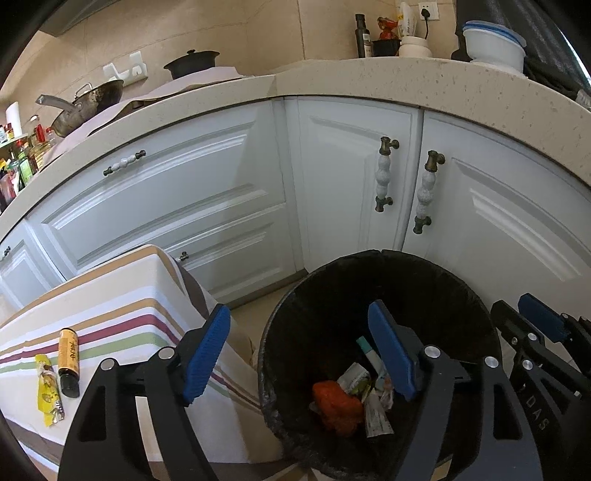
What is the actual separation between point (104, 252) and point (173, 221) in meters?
0.236

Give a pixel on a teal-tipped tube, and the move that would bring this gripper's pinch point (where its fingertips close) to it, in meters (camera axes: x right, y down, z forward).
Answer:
(369, 353), offset (0.117, 0.138, 0.203)

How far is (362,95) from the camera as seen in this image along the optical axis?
10.19 inches

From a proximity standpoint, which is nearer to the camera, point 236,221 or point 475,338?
point 475,338

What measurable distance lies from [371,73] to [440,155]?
0.454ft

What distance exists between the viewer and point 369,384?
28.6cm

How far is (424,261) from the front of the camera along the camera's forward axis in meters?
0.268

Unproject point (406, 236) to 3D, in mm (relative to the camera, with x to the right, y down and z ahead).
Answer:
(172, -18, 332)

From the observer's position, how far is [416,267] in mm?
274

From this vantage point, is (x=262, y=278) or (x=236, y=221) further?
(x=262, y=278)

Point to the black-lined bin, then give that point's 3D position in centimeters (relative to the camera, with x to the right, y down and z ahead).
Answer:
[461, 289], at (20.8, 5.2, 23.2)

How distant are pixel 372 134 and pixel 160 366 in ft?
1.199

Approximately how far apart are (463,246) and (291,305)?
9.16 inches

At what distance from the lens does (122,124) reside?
32.3 cm

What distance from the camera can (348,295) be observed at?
30.6cm

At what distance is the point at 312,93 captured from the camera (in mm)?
356

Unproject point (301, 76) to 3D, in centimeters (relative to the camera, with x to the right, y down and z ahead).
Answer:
(0.5, -33.7, 35.2)

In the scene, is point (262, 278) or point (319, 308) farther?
point (262, 278)

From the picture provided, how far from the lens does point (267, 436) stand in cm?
27.1
